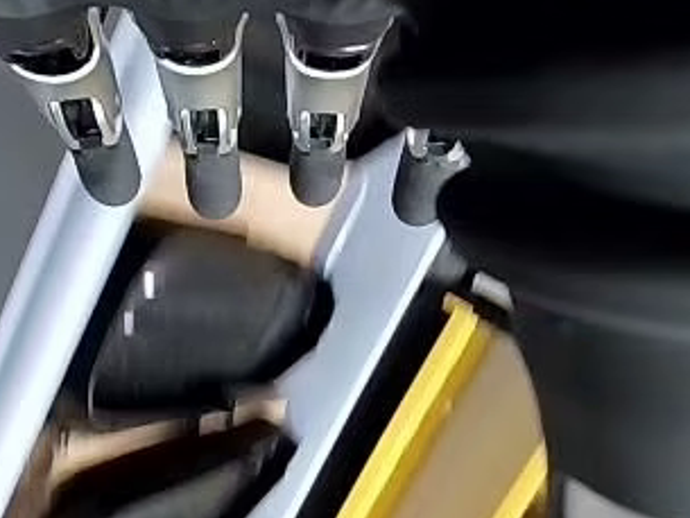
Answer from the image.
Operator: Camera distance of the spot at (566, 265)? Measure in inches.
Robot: 2.8in
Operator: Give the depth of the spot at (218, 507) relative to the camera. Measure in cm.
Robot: 48.8cm
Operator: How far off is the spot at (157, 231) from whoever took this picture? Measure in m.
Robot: 0.378m
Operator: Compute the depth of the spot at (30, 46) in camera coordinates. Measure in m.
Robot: 0.116m
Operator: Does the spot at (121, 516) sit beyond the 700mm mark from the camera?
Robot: no
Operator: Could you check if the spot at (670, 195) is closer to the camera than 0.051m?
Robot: no
